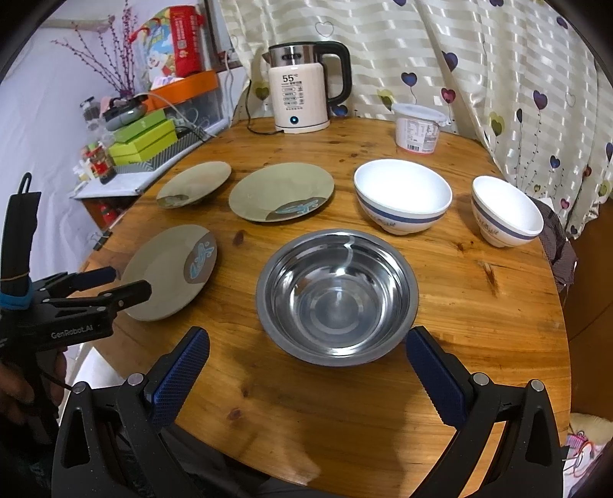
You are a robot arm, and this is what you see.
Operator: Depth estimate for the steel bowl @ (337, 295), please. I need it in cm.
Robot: about 21.4 centimeters
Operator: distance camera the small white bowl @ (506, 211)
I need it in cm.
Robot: about 22.9 centimeters
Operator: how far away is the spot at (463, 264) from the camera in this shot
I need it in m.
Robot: about 0.225 meters
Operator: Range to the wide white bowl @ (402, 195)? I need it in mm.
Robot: about 266 millimeters
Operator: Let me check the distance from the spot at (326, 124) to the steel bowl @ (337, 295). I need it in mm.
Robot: about 487 millimeters
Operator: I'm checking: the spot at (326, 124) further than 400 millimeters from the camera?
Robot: yes
